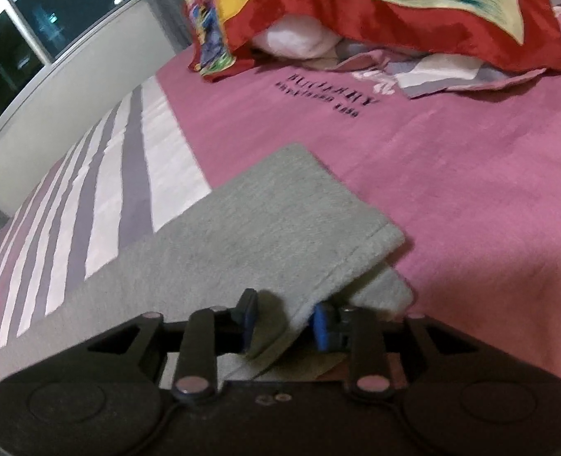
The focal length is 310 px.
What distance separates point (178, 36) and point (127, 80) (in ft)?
1.348

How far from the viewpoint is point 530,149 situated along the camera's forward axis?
145 mm

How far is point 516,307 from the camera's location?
10.3cm

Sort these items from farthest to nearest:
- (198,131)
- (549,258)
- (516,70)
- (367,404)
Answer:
(198,131)
(516,70)
(549,258)
(367,404)

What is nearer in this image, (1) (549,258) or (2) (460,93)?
(1) (549,258)

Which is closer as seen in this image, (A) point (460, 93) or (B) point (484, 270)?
(B) point (484, 270)

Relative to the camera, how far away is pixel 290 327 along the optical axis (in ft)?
0.419

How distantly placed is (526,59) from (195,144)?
36.5cm

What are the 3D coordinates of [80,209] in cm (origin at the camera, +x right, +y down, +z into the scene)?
(-32.7, -3.0, 41.8)

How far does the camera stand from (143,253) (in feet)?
0.720

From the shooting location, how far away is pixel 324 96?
291 mm

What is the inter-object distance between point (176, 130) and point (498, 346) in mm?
440

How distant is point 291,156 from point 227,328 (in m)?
0.164

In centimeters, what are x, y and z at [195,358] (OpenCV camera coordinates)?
(-2.1, 3.2, 6.7)

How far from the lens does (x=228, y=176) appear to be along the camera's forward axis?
0.869 ft

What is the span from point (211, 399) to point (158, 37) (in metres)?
2.011

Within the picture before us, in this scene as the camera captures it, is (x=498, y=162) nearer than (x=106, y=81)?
Yes

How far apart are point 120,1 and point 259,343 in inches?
81.72

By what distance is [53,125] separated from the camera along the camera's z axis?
4.636 ft

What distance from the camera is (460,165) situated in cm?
16.6

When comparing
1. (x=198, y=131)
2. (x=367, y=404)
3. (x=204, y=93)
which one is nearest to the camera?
(x=367, y=404)

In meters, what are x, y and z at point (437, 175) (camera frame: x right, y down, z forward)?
(0.099, -0.033, 0.170)

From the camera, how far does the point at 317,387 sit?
0.186 ft
